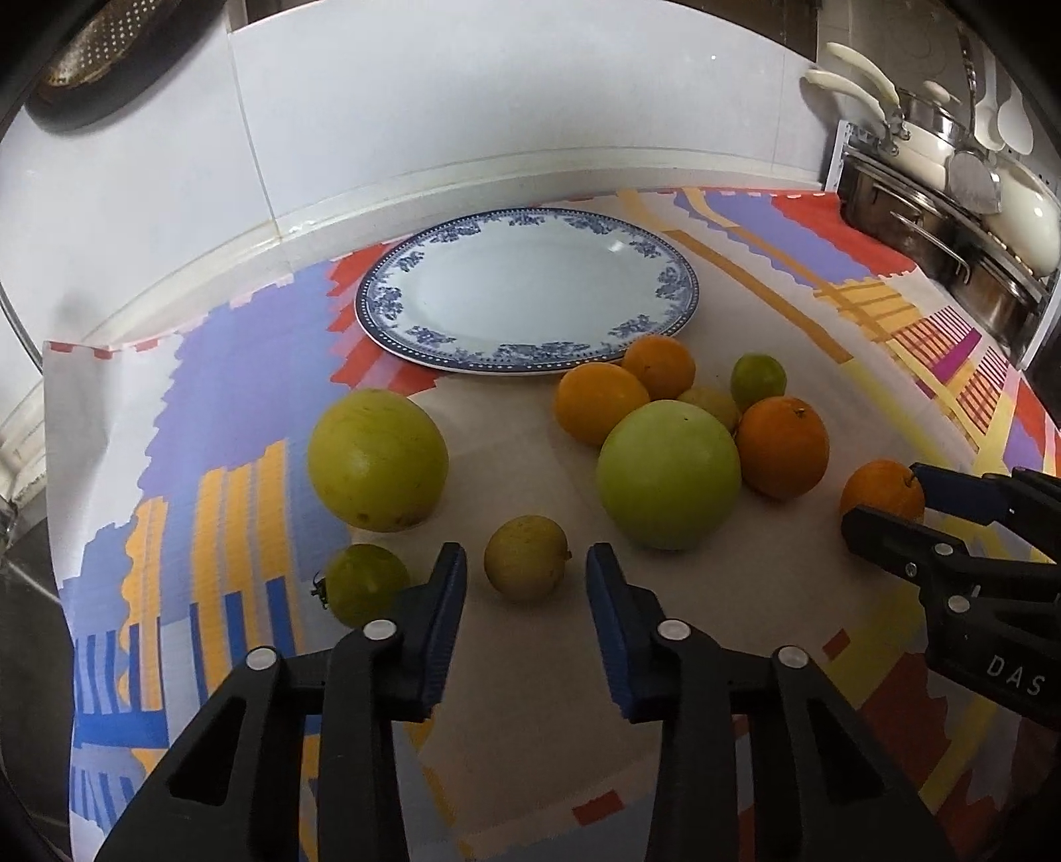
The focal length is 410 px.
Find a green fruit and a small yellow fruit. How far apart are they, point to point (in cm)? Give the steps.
Green fruit: pixel (377, 459), depth ≈ 11.7 cm
Small yellow fruit: pixel (524, 557), depth ≈ 11.4 cm
Gap in the image plane ≈ 5.2 cm
Depth gap = 11.7 − 11.4 = 0.3 cm
Distance = √(gap in the image plane² + depth gap²) = √(5.2² + 0.3²) = 5.2 cm
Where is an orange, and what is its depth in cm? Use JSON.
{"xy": [782, 441], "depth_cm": 12.6}
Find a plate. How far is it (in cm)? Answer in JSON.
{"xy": [528, 288], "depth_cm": 24.2}
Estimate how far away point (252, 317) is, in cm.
25.3
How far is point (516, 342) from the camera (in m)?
0.202
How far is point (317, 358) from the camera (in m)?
0.217
